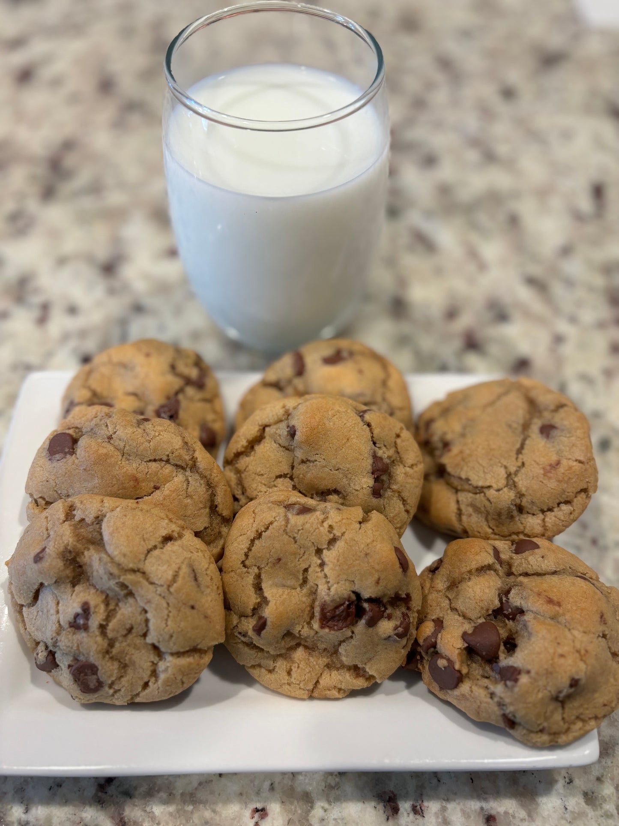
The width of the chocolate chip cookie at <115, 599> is 0.071 m.
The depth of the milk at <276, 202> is 0.384 m.
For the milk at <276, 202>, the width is 0.080 m.
